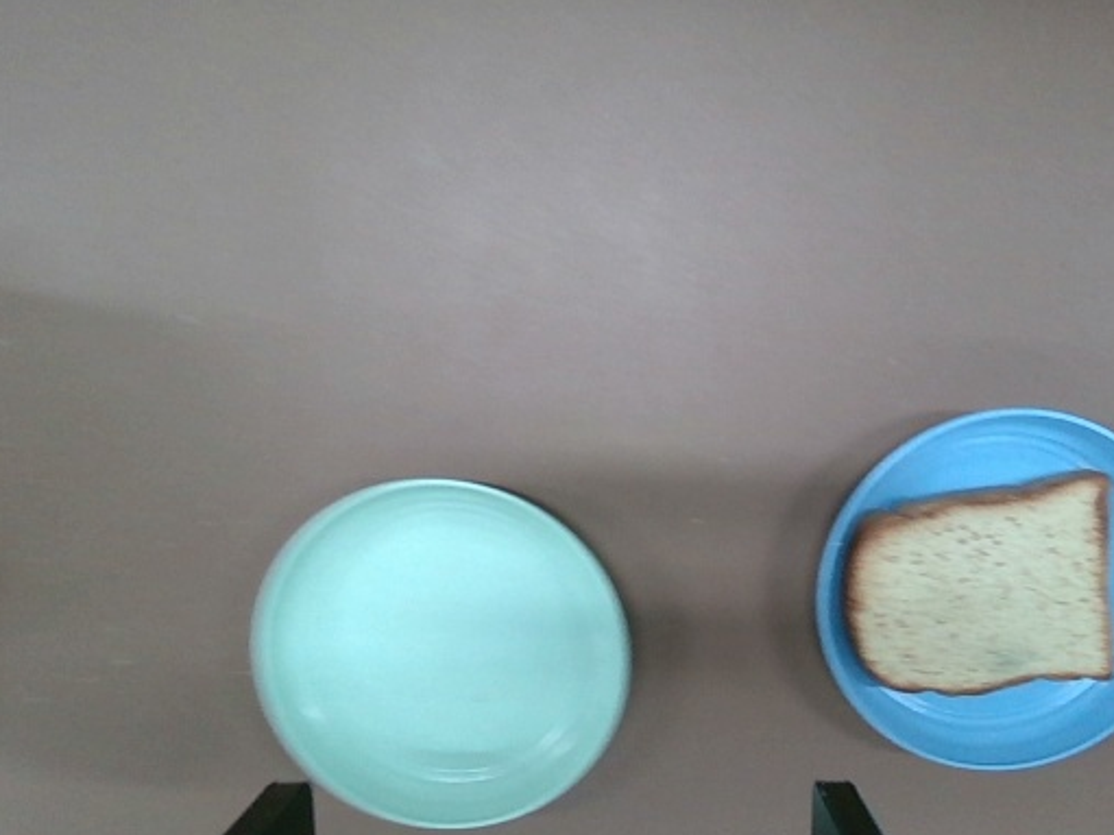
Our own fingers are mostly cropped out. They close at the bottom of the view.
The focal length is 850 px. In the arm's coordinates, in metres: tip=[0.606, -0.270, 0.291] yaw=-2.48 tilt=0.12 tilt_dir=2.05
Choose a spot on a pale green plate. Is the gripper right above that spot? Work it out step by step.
Pale green plate: pixel (437, 648)
Where the gripper would land: (612, 483)
Offset right in the picture ≈ -0.100 m
Offset up in the picture ≈ -0.091 m
Picture right, in the arm's axes = (cos(yaw), sin(yaw)) = (cos(-2.48), sin(-2.48)) = (-0.789, -0.614)
Picture up, in the arm's axes = (-sin(yaw), cos(yaw)) = (0.614, -0.789)
Move = offset right × picture right + offset up × picture up = -0.100 × (-0.789, -0.614) + (-0.091) × (0.614, -0.789) = (0.023, 0.133) m
Goal = tip + move = (0.606, -0.270) + (0.023, 0.133) = (0.629, -0.137) m
Distance to move = √(0.023² + 0.133²) = 0.135 m
Lined up (within 0.02 m)? 0.135 ≥ 0.02, so no
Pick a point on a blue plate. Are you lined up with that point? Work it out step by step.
Blue plate: pixel (1006, 729)
Where the gripper would land: (612, 483)
Offset right in the picture ≈ 0.216 m
Offset up in the picture ≈ -0.139 m
Picture right, in the arm's axes = (cos(yaw), sin(yaw)) = (cos(-2.48), sin(-2.48)) = (-0.789, -0.614)
Picture up, in the arm's axes = (-sin(yaw), cos(yaw)) = (0.614, -0.789)
Move = offset right × picture right + offset up × picture up = 0.216 × (-0.789, -0.614) + (-0.139) × (0.614, -0.789) = (-0.256, -0.023) m
Goal = tip + move = (0.606, -0.270) + (-0.256, -0.023) = (0.350, -0.293) m
Distance to move = √((-0.256)² + (-0.023)²) = 0.257 m
Lined up (within 0.02 m)? 0.257 ≥ 0.02, so no
